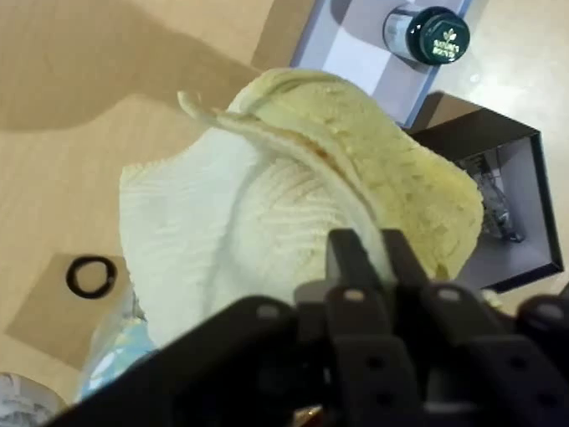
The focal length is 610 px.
Prompt: Who's farther from the camera here, the spot at (417, 419) or the spot at (510, 55)?
Response: The spot at (510, 55)

Prompt: If I'm looking through this camera, how far away is the spot at (556, 378)?
Response: 3.8 in

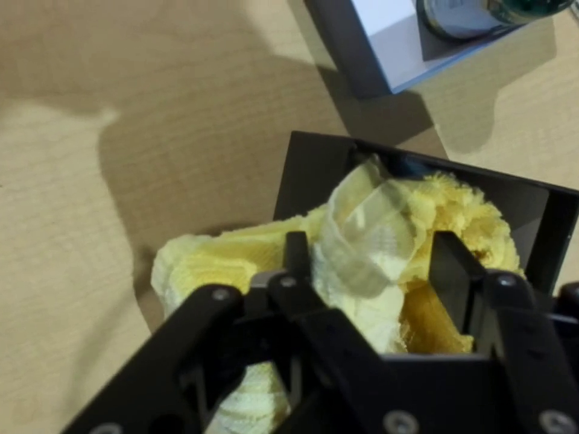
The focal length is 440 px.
Prompt: Who's farther from the camera here, the towel at pixel (201, 262) or the spot at (501, 243)?
Response: The spot at (501, 243)

Prompt: If I'm looking through this camera, how far away is the spot at (94, 99)?
Response: 10.0 in

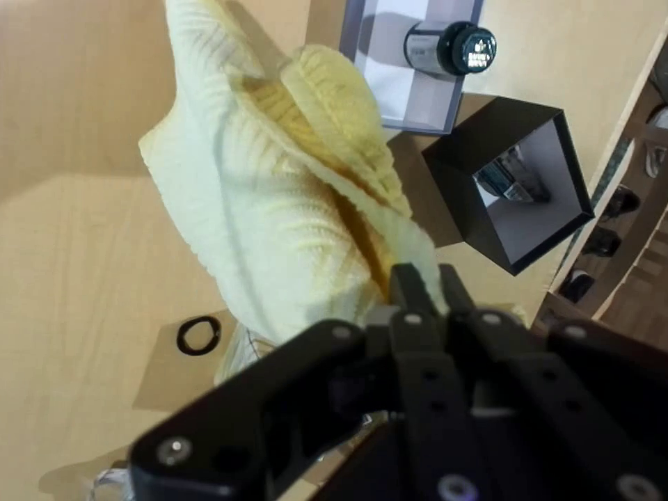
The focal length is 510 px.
Prompt: Who's farther from the camera here, the spot at (405, 35) or the spot at (547, 353)?
Response: The spot at (405, 35)

Prompt: If I'm looking through this camera, how far away is the spot at (576, 201)?
Response: 23.9 in

